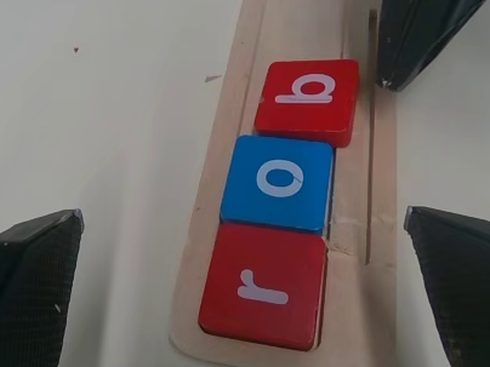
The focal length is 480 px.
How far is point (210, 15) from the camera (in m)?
0.19
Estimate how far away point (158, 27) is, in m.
0.19
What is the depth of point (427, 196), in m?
0.14
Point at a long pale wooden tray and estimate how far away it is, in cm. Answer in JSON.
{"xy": [306, 11], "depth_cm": 18.5}
